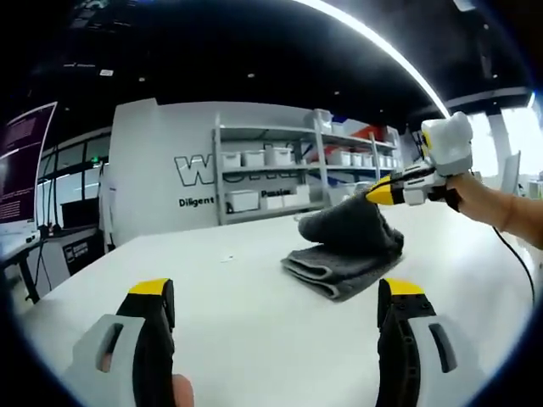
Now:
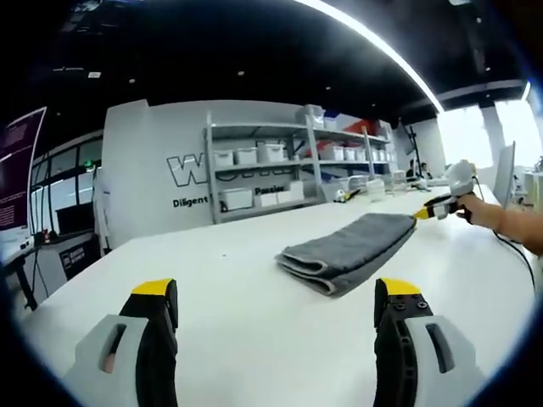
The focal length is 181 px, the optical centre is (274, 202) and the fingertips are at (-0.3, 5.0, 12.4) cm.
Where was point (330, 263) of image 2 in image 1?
[334, 268]
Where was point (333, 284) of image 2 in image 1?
[337, 289]
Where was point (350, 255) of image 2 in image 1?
[354, 261]
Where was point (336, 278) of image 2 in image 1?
[340, 283]
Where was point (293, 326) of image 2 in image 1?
[298, 328]
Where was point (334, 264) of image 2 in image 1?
[338, 270]
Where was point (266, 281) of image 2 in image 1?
[270, 283]
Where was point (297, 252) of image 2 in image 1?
[302, 256]
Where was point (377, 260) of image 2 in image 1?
[380, 267]
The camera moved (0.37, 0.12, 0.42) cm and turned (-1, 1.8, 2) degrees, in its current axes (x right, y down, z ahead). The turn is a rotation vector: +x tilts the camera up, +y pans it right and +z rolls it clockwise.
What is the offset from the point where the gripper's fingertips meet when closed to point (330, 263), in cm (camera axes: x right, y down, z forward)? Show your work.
In image 1: (334, 268)
Lens distortion: small
Without the rotation = (334, 268) rotated by (1, -1.8, -2) degrees = (330, 262)
Disparity in y = 262 - 263 = -1 px, too small to triangulate
Estimated depth ≈ 23.1 cm
Right of the camera ≈ 7.7 cm
Down from the camera ≈ 8.3 cm
Offset = (right, down, depth) - fingertips = (7.7, 8.3, 23.1) - (-0.3, 5.0, 12.4) = (8.0, 3.3, 10.7) cm
If I closed now, would that point be between the fingertips? no
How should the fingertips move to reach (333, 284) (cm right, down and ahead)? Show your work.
In image 1: (337, 289)
Lens distortion: too large to triangulate
Estimated depth ≈ 20.9 cm
Right of the camera ≈ 7.7 cm
Down from the camera ≈ 10.6 cm
Offset = (right, down, depth) - fingertips = (7.7, 10.6, 20.9) - (-0.3, 5.0, 12.4) = (8.0, 5.6, 8.5) cm
If I closed now, would that point be between the fingertips? no
